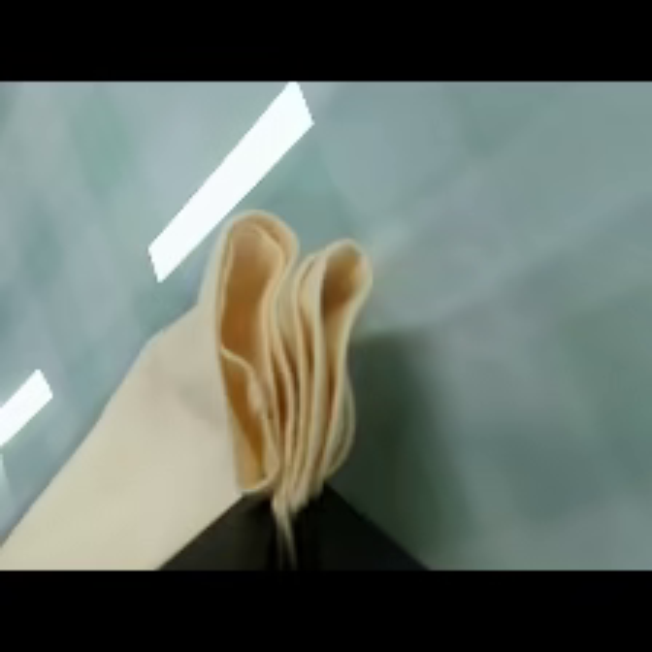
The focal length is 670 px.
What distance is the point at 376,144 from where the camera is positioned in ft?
0.589

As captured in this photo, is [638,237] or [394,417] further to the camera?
[394,417]

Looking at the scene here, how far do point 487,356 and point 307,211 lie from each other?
72mm

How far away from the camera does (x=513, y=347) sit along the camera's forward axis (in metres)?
0.157

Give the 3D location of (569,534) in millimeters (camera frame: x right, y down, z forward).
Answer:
(65, 39, 152)

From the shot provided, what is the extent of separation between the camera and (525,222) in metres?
0.152

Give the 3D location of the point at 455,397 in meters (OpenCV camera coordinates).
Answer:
(0.044, 0.009, 0.170)

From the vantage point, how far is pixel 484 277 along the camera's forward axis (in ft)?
0.526

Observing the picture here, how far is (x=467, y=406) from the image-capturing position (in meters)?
0.168

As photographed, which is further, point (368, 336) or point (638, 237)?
point (368, 336)

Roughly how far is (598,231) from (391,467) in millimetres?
83

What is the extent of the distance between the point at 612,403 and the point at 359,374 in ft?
0.227

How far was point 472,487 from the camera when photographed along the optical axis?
169mm

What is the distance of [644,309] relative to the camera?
0.444 ft

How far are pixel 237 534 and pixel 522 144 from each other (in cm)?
10.8

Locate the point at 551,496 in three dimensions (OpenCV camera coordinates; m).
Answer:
(0.062, 0.031, 0.154)

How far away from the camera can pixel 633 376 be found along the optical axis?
0.138 meters

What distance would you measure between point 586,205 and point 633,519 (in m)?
0.067

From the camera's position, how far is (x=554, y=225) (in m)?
0.147
